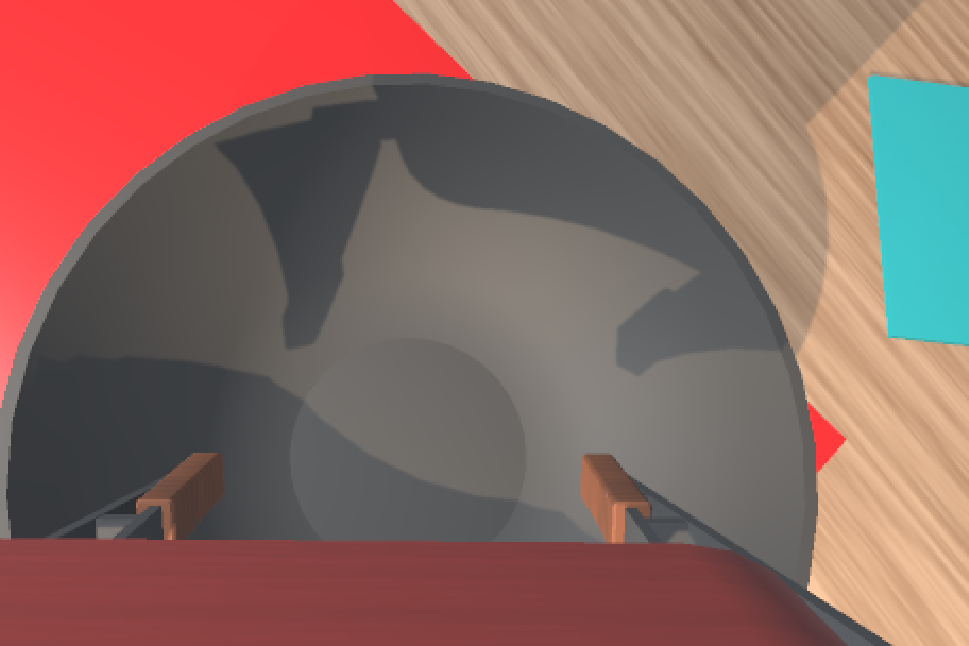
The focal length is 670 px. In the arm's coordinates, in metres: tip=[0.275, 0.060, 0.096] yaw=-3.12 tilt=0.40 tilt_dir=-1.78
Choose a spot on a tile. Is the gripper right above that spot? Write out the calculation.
Tile: at (948, 211)
Going straight down, the gripper lands at: (396, 481)
Offset right in the image ≈ 0.196 m
Offset up in the image ≈ 0.097 m
Image right, in the arm's axes = (cos(yaw), sin(yaw)) = (cos(-3.12), sin(-3.12)) = (-1.000, -0.022)
Image up, in the arm's axes = (-sin(yaw), cos(yaw)) = (0.022, -1.000)
Move = offset right × image right + offset up × image up = 0.196 × (-1.000, -0.022) + 0.097 × (0.022, -1.000) = (-0.194, -0.101) m
Target = tip + move = (0.275, 0.060) + (-0.194, -0.101) = (0.081, -0.041) m
Distance to move = √((-0.194)² + (-0.101)²) = 0.219 m
Lined up (within 0.02 m)? 0.219 ≥ 0.02, so no
